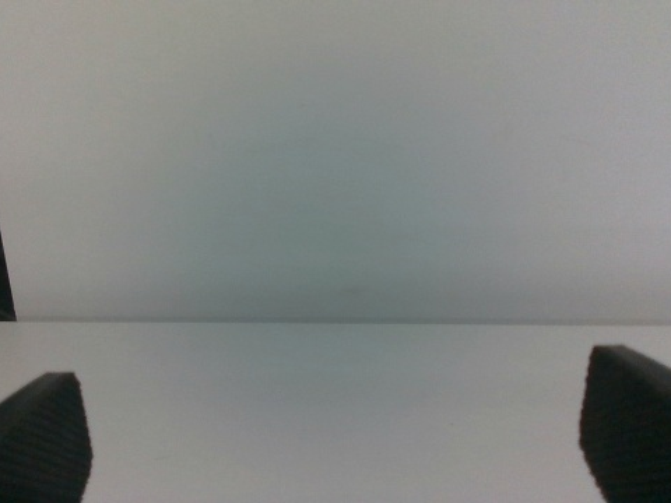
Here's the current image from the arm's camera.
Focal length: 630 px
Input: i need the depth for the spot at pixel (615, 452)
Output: That's 0.112 metres.
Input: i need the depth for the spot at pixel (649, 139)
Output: That's 0.613 metres.
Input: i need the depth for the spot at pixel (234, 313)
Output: That's 0.660 metres.
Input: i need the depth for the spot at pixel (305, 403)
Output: That's 0.488 metres.
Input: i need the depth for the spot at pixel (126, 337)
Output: That's 0.574 metres.
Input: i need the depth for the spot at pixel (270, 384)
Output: That's 0.511 metres.
